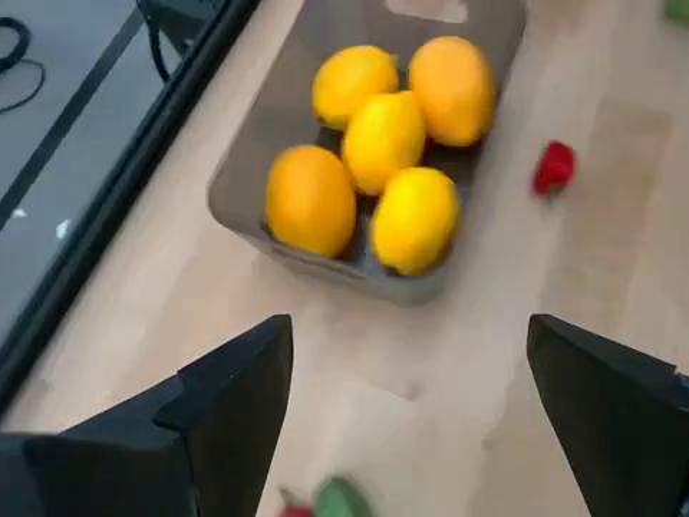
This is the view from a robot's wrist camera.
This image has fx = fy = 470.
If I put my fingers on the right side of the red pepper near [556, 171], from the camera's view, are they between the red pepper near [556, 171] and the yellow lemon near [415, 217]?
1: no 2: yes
1: no
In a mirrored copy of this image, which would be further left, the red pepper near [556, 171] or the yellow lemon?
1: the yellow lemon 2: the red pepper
2: the red pepper
